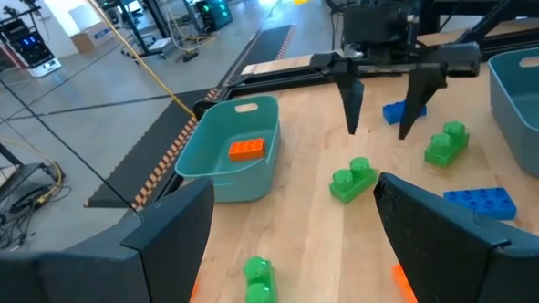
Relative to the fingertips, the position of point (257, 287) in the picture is lower.
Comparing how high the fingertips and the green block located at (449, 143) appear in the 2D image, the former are lower.
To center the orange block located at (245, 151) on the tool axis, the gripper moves 2.0 in to the left and 5.8 in down.
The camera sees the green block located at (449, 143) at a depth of 15.7 in.
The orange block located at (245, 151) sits 17.2 in from the gripper's fingertips.
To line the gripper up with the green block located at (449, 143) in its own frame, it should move 9.3 in to the right and 3.3 in down.
